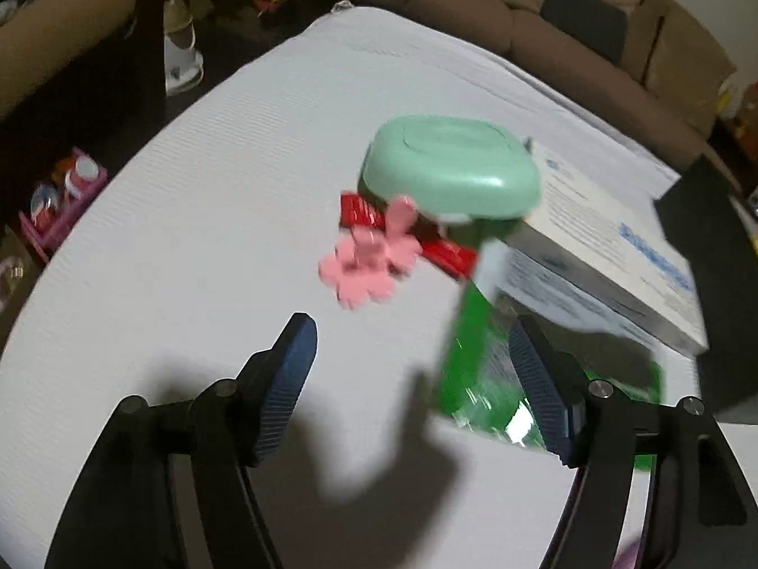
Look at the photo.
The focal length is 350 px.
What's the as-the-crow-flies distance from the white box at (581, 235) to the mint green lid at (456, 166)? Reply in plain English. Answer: approx 12.2 cm
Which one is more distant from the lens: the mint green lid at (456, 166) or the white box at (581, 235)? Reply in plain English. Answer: It's the white box.
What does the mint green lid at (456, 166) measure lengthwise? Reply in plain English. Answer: Approximately 12.2 cm.
